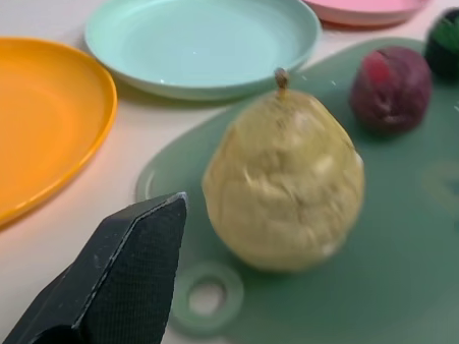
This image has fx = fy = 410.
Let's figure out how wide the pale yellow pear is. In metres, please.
0.069
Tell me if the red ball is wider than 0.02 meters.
yes
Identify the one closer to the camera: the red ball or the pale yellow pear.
pale yellow pear
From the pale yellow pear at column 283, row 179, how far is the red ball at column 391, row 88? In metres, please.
0.122
